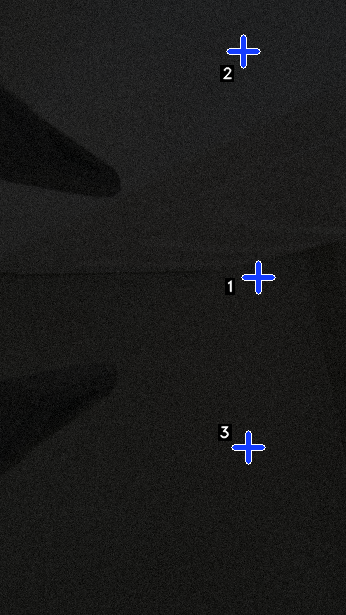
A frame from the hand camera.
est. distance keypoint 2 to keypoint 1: 62 centimetres.
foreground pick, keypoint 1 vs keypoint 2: Keypoint 2.
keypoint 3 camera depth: 68 centimetres.
